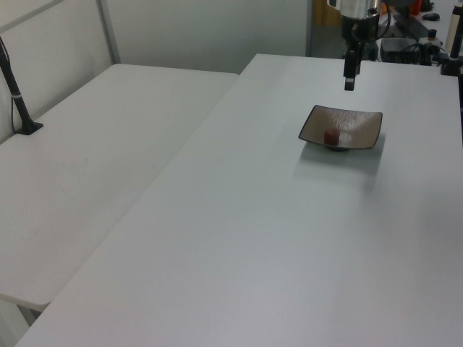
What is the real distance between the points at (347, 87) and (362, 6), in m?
0.185
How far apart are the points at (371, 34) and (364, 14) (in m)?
0.060
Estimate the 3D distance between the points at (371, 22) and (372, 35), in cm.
3.5
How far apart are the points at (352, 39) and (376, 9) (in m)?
0.078
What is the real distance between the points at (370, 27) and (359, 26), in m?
0.028
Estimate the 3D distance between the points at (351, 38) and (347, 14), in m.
0.055
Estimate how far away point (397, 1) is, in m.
0.838
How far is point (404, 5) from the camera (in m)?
0.847
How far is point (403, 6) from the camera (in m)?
0.850
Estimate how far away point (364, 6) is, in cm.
94.5
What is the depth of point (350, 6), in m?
0.957
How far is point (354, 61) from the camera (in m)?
0.997
